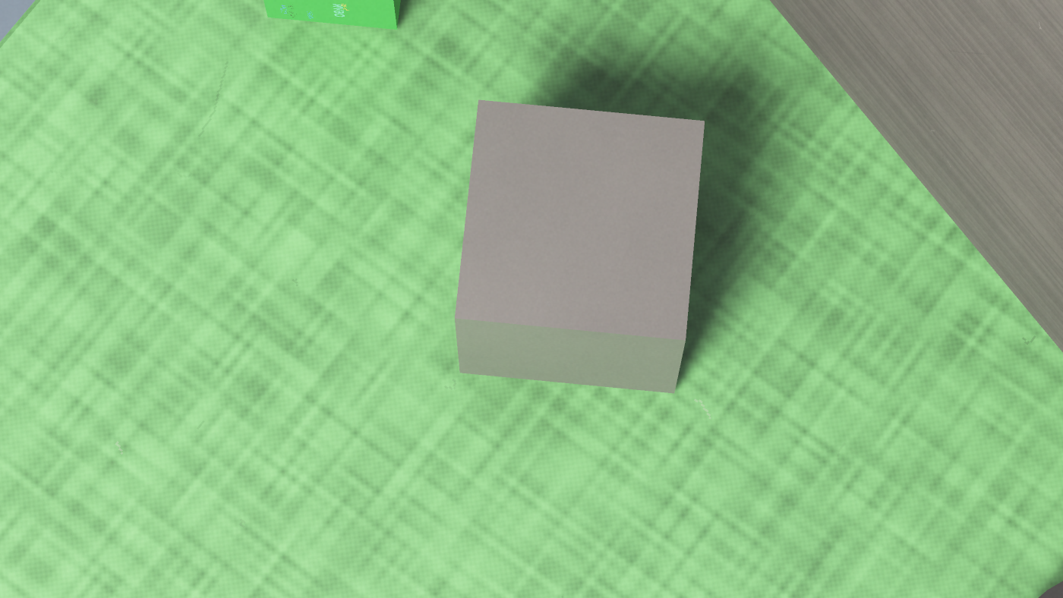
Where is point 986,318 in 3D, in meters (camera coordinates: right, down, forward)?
(0.125, 0.005, 0.804)

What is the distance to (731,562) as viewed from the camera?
2.581 feet

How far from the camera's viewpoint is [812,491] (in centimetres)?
79.2

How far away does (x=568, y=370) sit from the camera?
785 mm

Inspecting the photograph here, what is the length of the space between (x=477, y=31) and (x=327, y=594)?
0.165 metres

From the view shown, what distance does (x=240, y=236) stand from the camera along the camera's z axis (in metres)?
0.810

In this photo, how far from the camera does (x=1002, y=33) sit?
0.690 metres

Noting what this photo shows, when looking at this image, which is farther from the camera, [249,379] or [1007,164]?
[249,379]

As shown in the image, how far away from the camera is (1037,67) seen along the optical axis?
685 mm

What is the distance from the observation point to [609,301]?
2.443 feet

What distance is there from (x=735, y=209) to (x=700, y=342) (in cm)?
4.0

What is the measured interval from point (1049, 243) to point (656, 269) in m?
0.102

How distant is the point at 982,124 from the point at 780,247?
0.087m

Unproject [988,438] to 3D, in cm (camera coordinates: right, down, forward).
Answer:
(12.4, 3.8, 79.6)

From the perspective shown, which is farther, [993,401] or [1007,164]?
[993,401]

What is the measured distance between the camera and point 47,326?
803 millimetres
